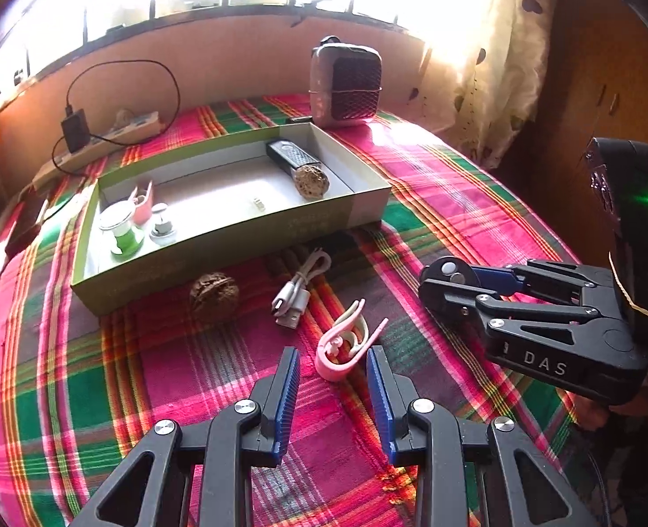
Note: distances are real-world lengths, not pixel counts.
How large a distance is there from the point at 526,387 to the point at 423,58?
816 mm

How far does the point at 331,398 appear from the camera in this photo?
129 millimetres

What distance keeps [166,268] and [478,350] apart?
0.209m

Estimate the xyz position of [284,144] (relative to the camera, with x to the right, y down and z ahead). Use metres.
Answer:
(-0.041, -0.125, 0.263)

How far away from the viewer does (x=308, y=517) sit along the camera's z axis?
0.085 metres

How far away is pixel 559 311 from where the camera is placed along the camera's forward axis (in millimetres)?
90

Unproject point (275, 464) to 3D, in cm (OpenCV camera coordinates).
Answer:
(-1.5, 5.8, 6.2)

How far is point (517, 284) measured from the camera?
0.145 meters

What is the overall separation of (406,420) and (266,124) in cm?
41.5

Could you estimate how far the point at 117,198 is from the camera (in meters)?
0.216

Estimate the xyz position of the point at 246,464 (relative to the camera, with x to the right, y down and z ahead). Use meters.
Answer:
(-0.022, 0.055, 0.057)

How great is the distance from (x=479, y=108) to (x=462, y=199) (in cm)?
56.9

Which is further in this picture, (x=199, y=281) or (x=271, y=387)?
(x=199, y=281)

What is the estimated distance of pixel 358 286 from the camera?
0.595 feet

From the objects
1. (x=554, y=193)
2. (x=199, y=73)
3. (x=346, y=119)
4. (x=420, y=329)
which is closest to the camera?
(x=420, y=329)

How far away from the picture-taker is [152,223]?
20.1 cm

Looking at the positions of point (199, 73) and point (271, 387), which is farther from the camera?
point (199, 73)

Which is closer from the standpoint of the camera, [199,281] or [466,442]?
[466,442]

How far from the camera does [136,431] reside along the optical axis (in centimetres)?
9.9

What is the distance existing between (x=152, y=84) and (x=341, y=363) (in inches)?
22.27

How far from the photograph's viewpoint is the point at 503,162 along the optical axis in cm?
71.0

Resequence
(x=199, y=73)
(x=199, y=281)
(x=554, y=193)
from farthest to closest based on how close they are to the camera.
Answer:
(x=554, y=193)
(x=199, y=73)
(x=199, y=281)

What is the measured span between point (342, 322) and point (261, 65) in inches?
21.88
